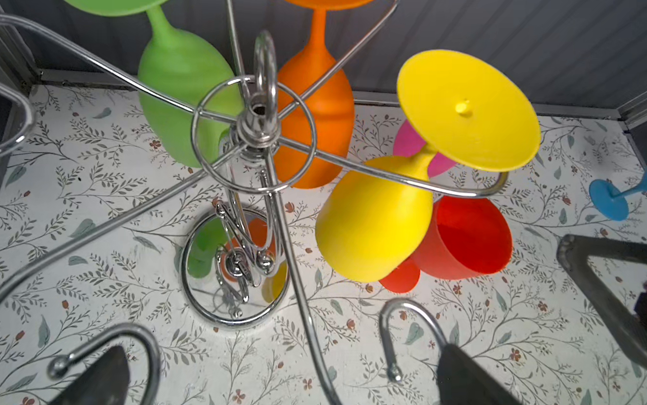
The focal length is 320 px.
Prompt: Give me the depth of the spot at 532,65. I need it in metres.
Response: The spot at 532,65 sits about 0.634 m away.

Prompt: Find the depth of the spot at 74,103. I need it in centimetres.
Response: I'd say 43.9 cm.

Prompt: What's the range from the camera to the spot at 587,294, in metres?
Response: Depth: 0.208 m.

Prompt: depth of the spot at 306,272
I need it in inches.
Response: That's 18.0 in.

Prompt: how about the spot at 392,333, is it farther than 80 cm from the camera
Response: no

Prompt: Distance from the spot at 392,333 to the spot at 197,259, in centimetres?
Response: About 27.8 cm, straight-line.

